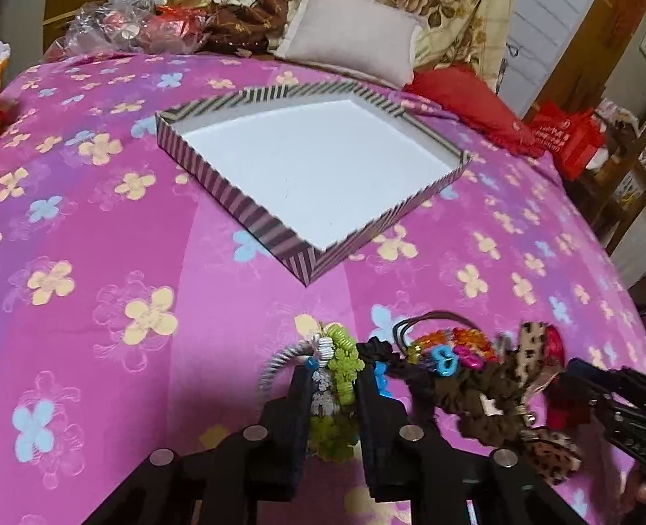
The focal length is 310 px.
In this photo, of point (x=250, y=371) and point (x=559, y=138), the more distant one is point (x=559, y=138).
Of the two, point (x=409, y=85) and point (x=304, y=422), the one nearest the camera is point (x=304, y=422).
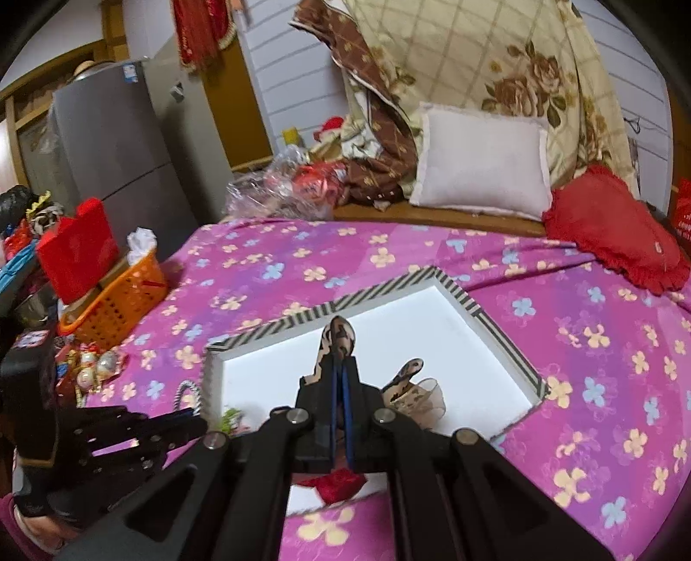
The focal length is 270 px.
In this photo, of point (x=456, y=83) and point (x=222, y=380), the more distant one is point (x=456, y=83).
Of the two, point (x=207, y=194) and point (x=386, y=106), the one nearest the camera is point (x=386, y=106).
